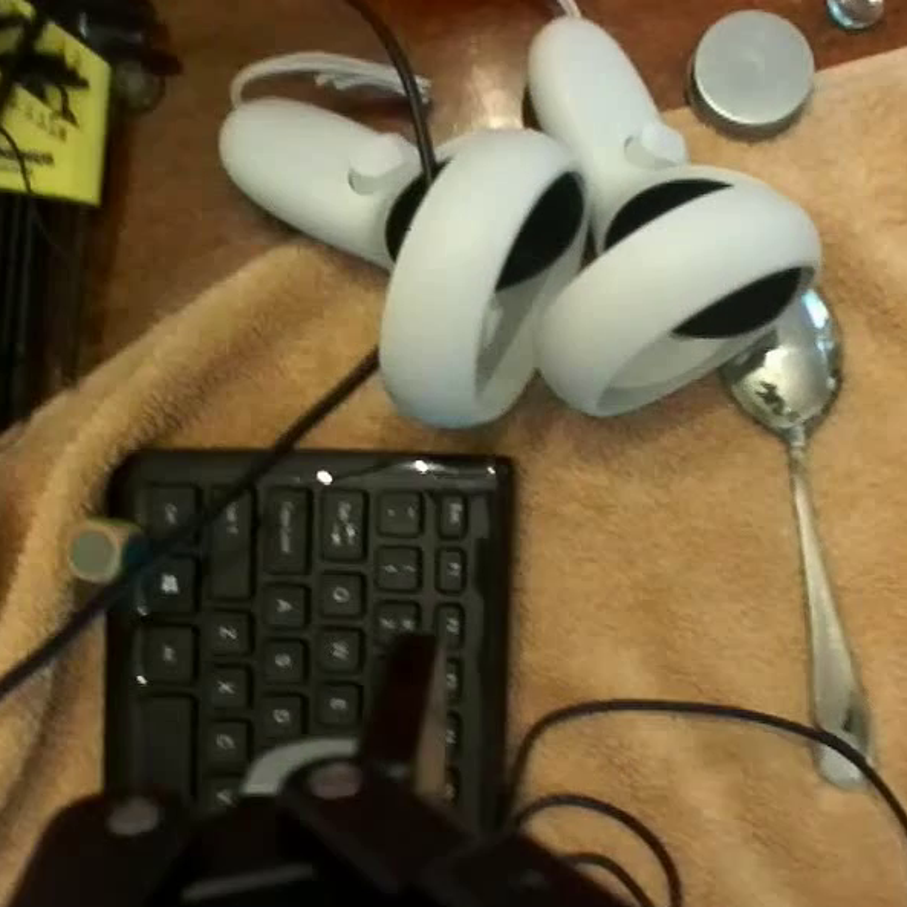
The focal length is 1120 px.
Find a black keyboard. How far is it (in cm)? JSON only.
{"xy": [360, 555], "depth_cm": 37.7}
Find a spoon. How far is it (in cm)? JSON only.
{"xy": [782, 380], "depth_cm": 39.9}
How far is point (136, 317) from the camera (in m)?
0.390
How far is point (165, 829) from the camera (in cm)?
10.5
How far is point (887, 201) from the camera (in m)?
0.402
